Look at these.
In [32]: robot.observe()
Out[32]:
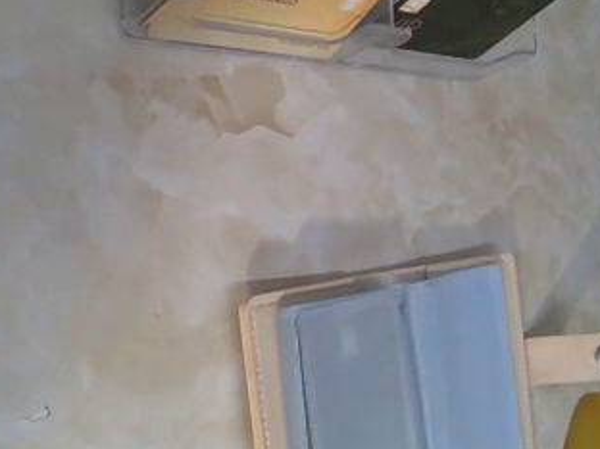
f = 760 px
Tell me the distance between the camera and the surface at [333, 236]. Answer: approximately 30cm
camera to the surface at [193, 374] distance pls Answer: approximately 25cm
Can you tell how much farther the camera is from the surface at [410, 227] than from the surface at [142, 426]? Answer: approximately 10cm
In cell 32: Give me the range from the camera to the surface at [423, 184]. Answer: approximately 34cm
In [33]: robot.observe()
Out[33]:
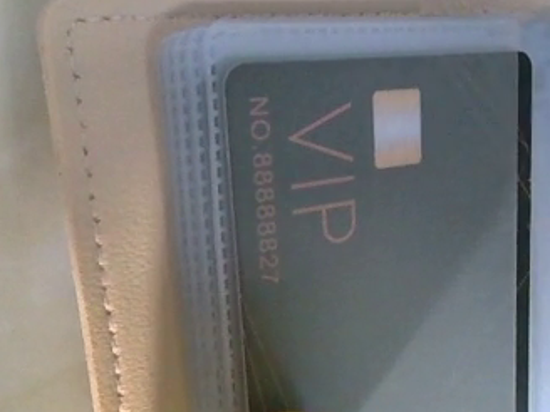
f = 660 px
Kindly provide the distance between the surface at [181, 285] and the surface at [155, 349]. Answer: approximately 1cm
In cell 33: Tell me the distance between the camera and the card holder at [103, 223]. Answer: approximately 9cm
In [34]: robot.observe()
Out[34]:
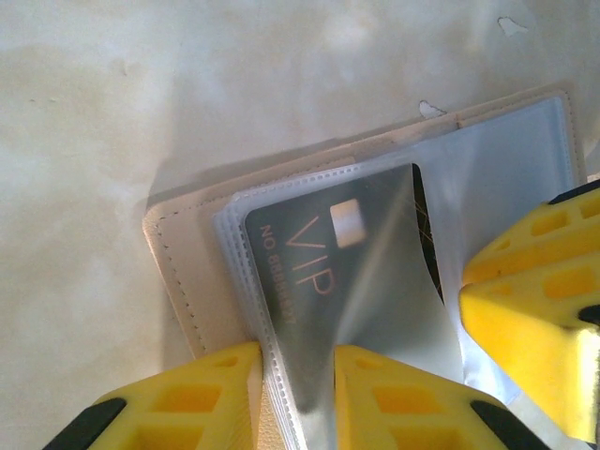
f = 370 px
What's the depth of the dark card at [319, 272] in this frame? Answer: approximately 9cm
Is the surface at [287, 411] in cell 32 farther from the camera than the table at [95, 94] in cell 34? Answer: yep
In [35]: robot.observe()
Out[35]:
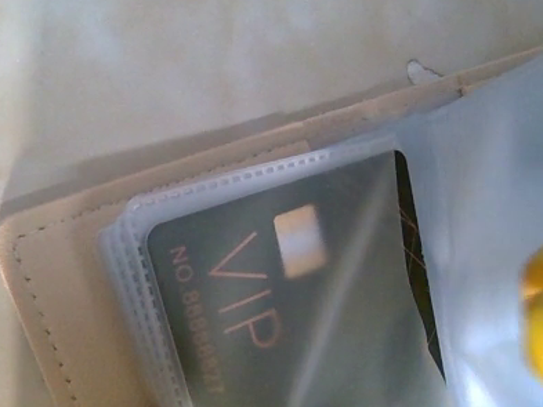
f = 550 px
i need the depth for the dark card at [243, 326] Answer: approximately 9cm
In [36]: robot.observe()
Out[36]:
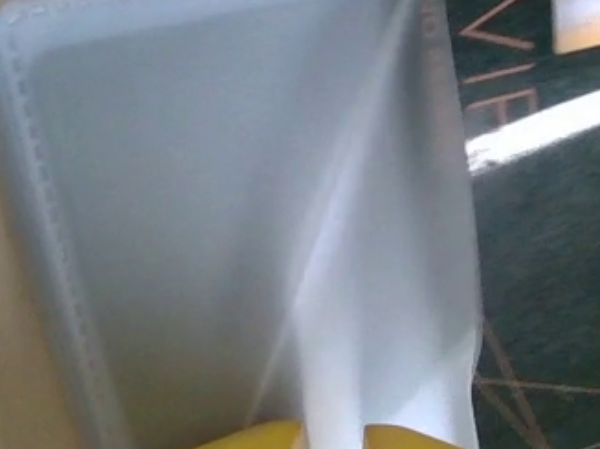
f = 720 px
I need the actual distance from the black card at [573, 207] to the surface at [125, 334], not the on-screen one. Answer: approximately 7cm
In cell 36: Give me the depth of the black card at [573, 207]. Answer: approximately 11cm
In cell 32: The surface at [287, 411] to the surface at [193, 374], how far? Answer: approximately 4cm
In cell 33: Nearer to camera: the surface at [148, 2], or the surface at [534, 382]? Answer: the surface at [148, 2]
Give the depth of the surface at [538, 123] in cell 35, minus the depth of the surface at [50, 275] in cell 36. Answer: 6cm
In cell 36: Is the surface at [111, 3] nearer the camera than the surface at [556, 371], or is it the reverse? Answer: the surface at [111, 3]
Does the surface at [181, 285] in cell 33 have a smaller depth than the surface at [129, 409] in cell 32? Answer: yep
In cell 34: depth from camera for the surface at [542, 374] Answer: approximately 8cm
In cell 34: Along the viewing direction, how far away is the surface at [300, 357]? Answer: approximately 9cm
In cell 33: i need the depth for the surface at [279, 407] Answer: approximately 10cm
